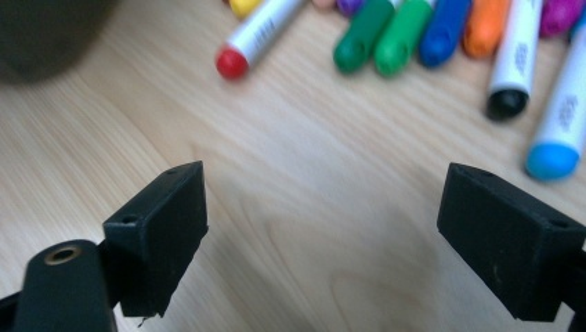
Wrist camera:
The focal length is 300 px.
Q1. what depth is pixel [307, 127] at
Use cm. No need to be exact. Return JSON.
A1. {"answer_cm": 13}

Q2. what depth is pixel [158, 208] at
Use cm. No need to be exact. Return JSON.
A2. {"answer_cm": 6}

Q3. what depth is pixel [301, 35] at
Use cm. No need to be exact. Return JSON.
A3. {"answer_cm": 16}

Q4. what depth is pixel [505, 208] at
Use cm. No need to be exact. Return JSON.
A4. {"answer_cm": 7}

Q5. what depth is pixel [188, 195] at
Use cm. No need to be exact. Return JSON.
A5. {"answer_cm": 8}

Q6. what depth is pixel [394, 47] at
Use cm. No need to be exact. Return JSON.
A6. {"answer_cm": 13}

